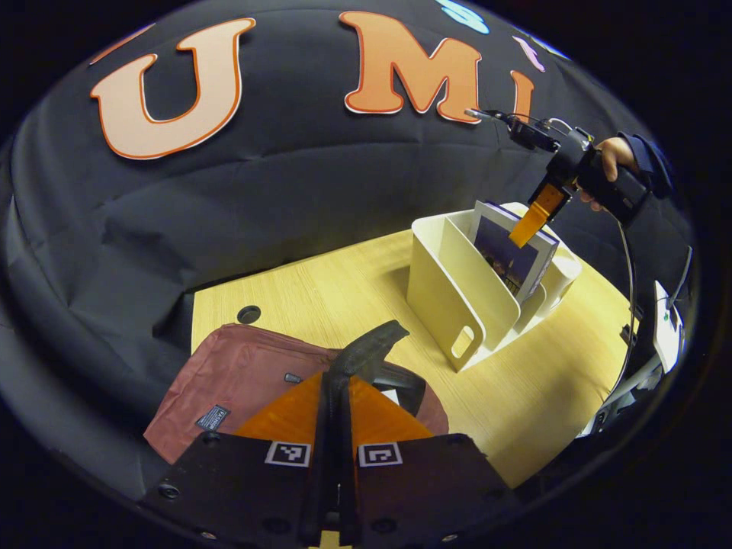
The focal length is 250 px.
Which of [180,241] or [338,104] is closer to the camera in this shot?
[338,104]

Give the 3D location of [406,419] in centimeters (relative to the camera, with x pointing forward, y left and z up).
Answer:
(8.9, -2.1, -7.2)

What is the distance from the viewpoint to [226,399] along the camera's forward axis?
0.237 m

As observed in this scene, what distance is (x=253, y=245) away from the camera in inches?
19.97

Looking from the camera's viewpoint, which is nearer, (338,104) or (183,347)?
(338,104)

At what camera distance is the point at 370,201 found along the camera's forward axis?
551 mm

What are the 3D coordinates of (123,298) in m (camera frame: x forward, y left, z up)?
(0.332, 0.522, -0.057)

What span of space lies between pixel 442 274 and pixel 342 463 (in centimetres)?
34.2

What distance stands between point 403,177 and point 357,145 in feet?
0.505

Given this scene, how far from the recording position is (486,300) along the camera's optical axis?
1.291 feet

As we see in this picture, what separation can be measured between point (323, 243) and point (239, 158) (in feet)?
1.040

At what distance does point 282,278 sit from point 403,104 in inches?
21.06

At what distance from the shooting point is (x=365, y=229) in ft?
2.044

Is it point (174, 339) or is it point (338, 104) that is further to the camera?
point (174, 339)

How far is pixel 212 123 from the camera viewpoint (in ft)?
0.870

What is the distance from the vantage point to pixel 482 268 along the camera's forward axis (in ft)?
1.269

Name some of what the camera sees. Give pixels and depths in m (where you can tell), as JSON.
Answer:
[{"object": "bookshelf", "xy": [463, 293]}, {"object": "tabletop", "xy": [315, 293], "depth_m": 0.545}, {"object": "maroon schoolbag", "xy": [231, 374], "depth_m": 0.268}, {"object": "counter", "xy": [528, 396]}]

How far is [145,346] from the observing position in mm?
333
